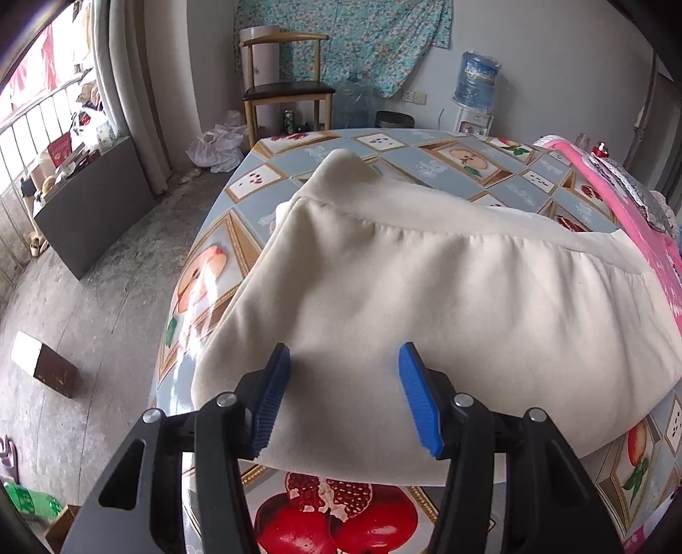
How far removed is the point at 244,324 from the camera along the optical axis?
122mm

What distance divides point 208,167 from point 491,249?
1452mm

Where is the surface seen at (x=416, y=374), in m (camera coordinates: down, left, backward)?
(0.034, -0.029, -0.095)

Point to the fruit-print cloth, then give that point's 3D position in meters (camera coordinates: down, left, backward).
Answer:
[264,179], at (-0.123, 0.087, -0.274)

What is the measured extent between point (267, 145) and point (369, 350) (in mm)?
355

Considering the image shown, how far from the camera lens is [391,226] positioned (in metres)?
0.18

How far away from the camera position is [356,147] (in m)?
0.34

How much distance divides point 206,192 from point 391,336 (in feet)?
3.99

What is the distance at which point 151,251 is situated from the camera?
833mm

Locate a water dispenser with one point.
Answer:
[475, 81]

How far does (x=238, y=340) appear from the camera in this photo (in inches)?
4.59

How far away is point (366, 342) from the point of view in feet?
0.42

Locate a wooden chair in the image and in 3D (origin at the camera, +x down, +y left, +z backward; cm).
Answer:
[285,89], at (-87.1, 24.2, -89.9)

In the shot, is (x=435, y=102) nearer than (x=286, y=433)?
No

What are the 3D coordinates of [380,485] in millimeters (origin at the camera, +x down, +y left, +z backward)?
(103, -21, -106)

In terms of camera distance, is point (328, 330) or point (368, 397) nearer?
point (368, 397)

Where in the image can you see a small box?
(43, 366)

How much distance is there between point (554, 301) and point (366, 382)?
0.14 metres

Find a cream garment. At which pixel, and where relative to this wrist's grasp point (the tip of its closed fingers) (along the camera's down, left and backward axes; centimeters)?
[426, 290], offset (-3.3, -5.1, -1.8)

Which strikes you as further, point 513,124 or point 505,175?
point 513,124

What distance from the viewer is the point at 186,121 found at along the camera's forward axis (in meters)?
1.03

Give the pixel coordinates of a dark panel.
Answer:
(93, 212)

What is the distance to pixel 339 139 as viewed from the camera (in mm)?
353
